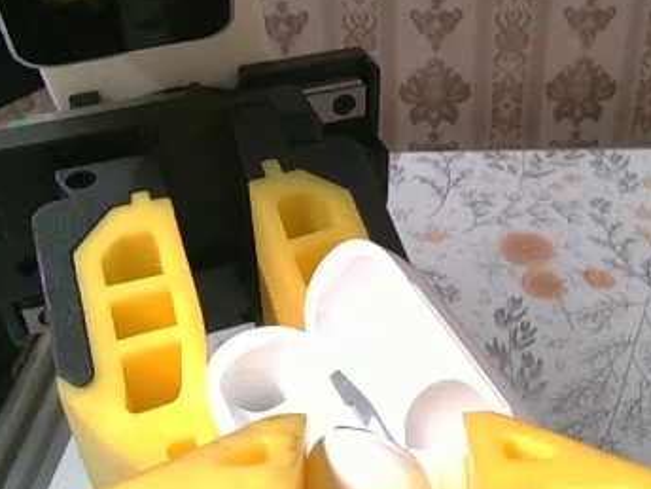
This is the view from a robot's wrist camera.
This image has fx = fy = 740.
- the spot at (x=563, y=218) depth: 21.7 inches
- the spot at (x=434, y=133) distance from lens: 28.6 inches
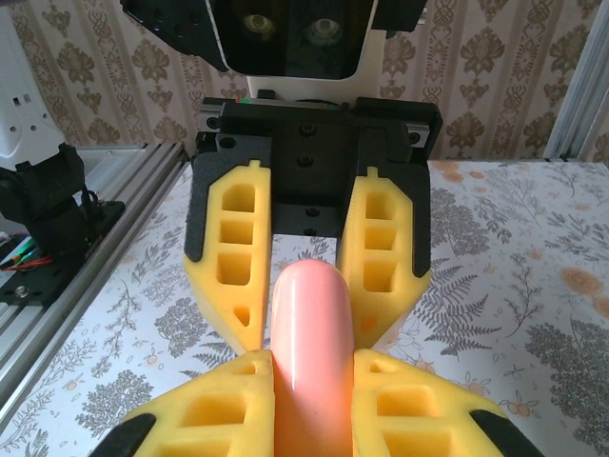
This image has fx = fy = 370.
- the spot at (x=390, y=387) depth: 2.8 inches
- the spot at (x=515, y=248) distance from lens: 18.0 inches
